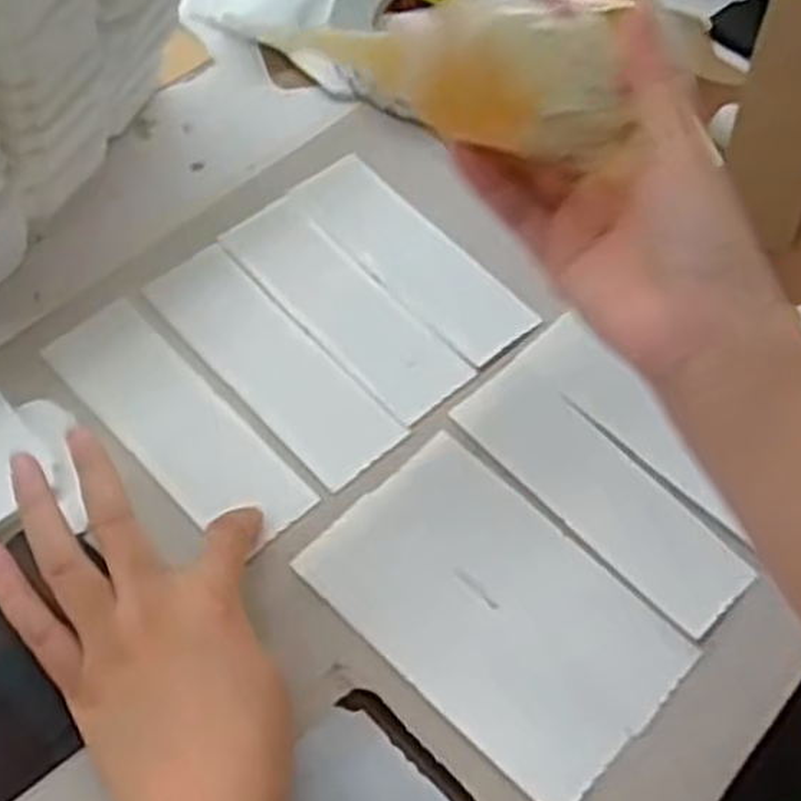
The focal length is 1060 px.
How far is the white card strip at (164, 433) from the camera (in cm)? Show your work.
Edge pixels: (77, 326), (277, 534)
Physical size: about 13.8 cm
Size in the image = sqrt((277 - 77)^2 + (534 - 326)^2) = 289 px
Distance = focal length * physical size / size in the image = 1060 * 13.8 / 289 = 50.6 cm
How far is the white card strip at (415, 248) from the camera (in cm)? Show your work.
Edge pixels: (315, 175), (511, 346)
Physical size: about 14.2 cm
Size in the image = sqrt((511 - 315)^2 + (346 - 175)^2) = 260 px
Distance = focal length * physical size / size in the image = 1060 * 14.2 / 260 = 57.9 cm
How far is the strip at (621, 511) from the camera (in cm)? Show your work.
Edge pixels: (487, 380), (723, 615)
Physical size: about 15.6 cm
Size in the image = sqrt((723 - 487)^2 + (615 - 380)^2) = 333 px
Distance = focal length * physical size / size in the image = 1060 * 15.6 / 333 = 49.7 cm
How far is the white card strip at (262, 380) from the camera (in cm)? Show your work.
Edge pixels: (174, 268), (371, 465)
Physical size: about 14.0 cm
Size in the image = sqrt((371 - 174)^2 + (465 - 268)^2) = 279 px
Distance = focal length * physical size / size in the image = 1060 * 14.0 / 279 = 53.2 cm
